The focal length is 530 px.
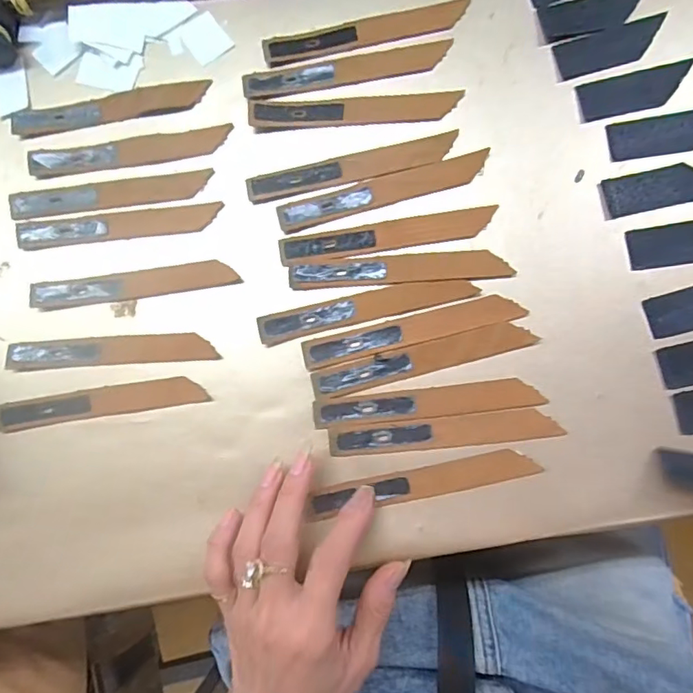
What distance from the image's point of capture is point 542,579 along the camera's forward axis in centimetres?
38.6

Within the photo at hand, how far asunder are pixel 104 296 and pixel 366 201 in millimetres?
166

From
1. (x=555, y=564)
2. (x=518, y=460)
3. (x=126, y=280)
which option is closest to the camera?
(x=518, y=460)

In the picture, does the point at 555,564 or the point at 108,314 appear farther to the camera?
the point at 555,564

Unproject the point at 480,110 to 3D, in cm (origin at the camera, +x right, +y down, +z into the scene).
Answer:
(7.9, -13.9, 31.0)

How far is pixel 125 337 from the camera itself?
1.027 ft

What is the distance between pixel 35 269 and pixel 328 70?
21.5 centimetres

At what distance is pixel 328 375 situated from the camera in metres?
0.300

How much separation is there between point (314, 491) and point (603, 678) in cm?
24.0

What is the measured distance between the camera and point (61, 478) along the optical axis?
308 millimetres

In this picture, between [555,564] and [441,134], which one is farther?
[555,564]

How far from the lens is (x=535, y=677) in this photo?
1.093 ft

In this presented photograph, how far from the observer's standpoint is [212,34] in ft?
1.072

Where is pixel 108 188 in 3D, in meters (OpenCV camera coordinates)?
(-0.145, -0.096, 0.322)

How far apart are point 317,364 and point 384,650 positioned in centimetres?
20.2

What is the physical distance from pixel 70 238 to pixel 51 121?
0.248 ft

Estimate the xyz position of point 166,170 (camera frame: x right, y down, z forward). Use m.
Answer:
(-0.110, -0.107, 0.322)

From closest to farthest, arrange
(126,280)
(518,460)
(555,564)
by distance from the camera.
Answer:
(518,460), (126,280), (555,564)

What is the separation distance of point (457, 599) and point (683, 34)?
0.374m

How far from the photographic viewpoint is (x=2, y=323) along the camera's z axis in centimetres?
31.9

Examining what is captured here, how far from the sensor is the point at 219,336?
1.017 feet

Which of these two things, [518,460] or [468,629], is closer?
[518,460]

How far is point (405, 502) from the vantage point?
29.2 centimetres
